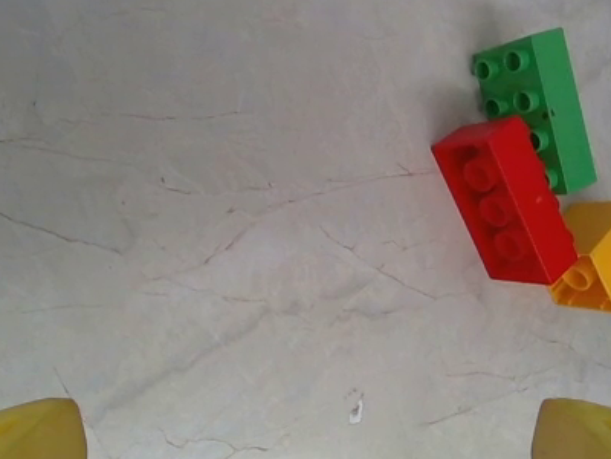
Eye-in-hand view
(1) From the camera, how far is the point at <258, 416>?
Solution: Approximately 0.206 meters.
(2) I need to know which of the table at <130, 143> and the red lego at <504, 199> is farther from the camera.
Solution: The red lego.
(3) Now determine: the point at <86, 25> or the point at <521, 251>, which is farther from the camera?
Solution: The point at <521, 251>.
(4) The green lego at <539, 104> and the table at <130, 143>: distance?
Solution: Approximately 0.153 meters.
